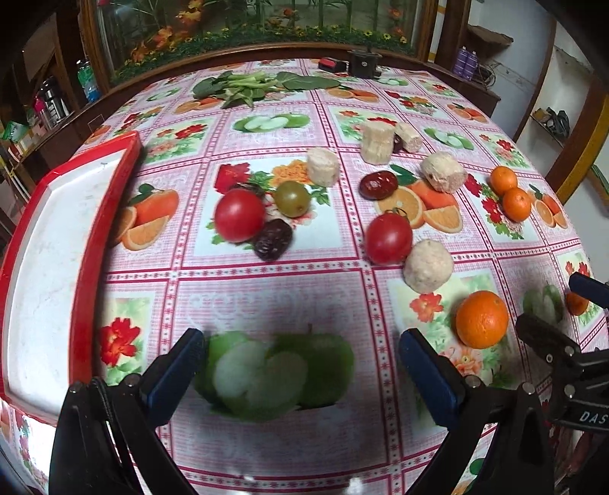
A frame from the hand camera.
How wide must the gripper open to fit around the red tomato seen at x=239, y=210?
Around 3.1 centimeters
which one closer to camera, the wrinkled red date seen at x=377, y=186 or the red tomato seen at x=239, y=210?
The red tomato
